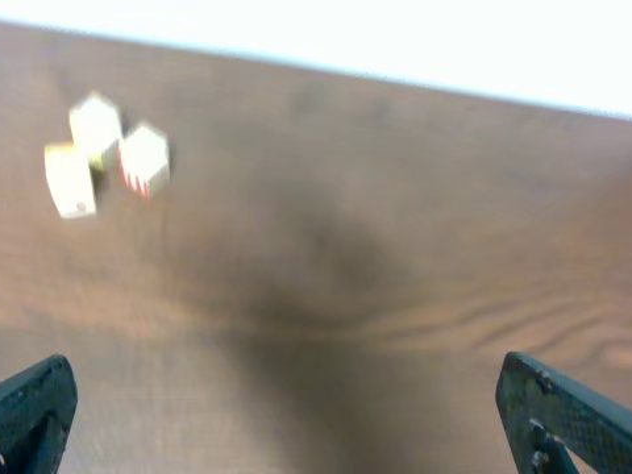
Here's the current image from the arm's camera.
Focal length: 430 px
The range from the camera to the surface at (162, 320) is 32.5 centimetres.
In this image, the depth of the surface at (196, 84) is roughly 46.4 centimetres.
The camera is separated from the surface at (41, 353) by 29.0 centimetres.
